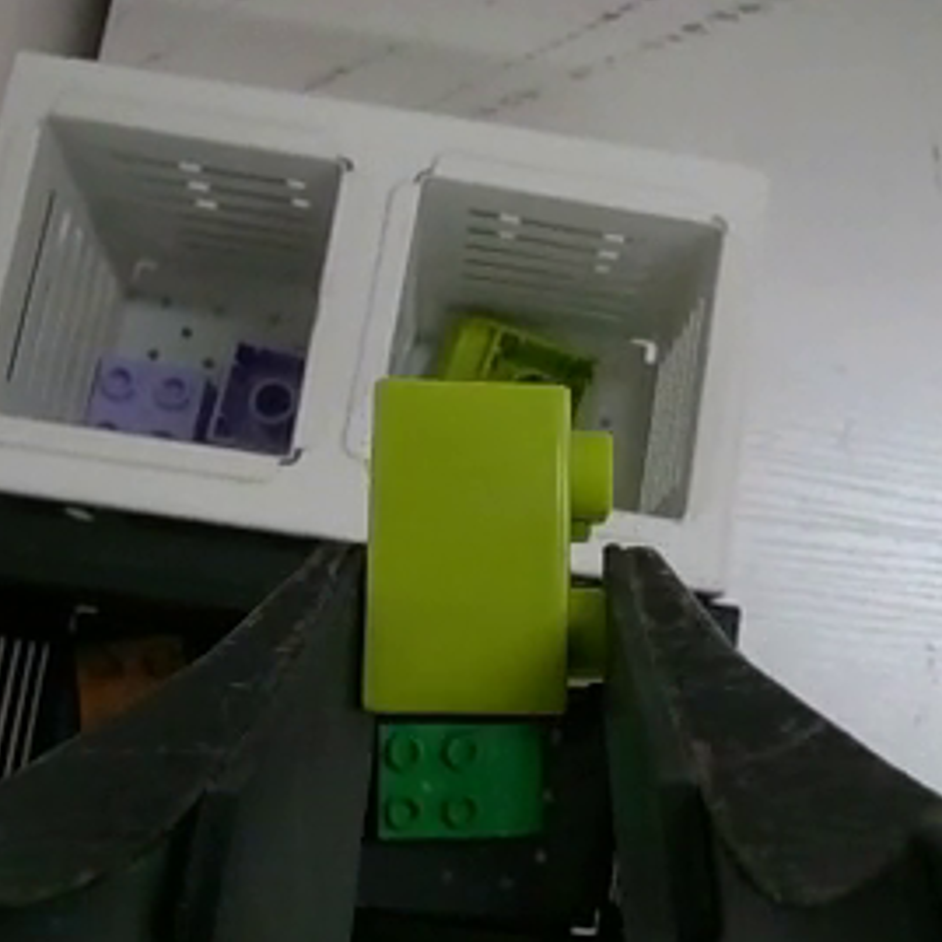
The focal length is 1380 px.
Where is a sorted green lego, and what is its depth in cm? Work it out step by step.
Location: (485, 348)
Opposite edges: (446, 343), (592, 379)
Size in the image = √((592 − 446)² + (379 − 343)²) = 150 px
True size ≈ 4.5 cm
Depth = focal length × true size ÷ size in the image = 1380 × 4.5 ÷ 150 = 41.4 cm
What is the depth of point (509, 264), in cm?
38.6
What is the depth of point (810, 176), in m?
0.479
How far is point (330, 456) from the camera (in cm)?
31.4
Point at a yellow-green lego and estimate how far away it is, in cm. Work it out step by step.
Location: (485, 488)
Opposite edges: (482, 717), (494, 385)
Size in the image = √((494 − 482)² + (717 − 385)²) = 332 px
True size ≈ 3.1 cm
Depth = focal length × true size ÷ size in the image = 1380 × 3.1 ÷ 332 = 12.9 cm
